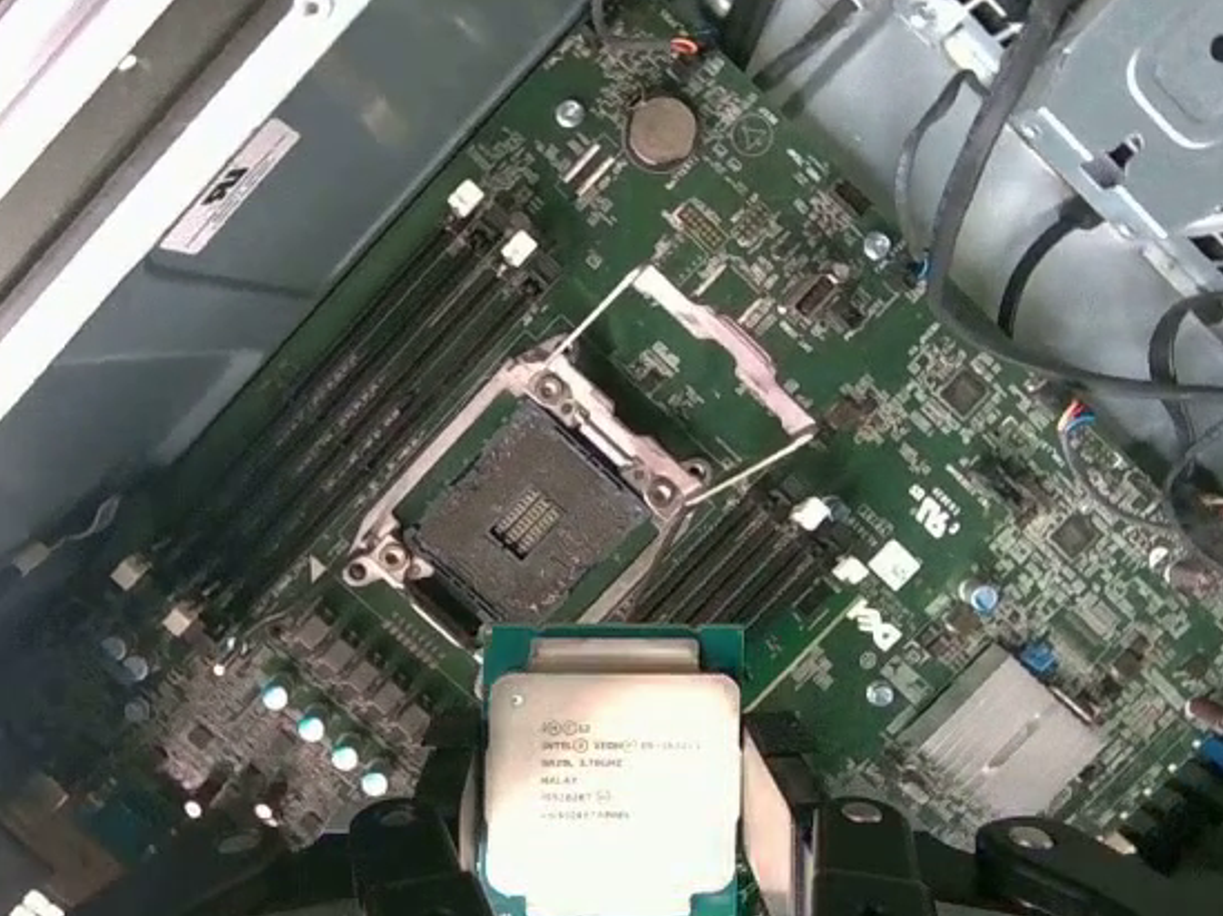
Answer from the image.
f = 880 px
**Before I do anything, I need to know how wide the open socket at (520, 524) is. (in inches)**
3.4 inches

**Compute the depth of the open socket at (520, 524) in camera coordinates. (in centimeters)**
27.3 centimeters

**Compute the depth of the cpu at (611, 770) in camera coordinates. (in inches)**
5.6 inches

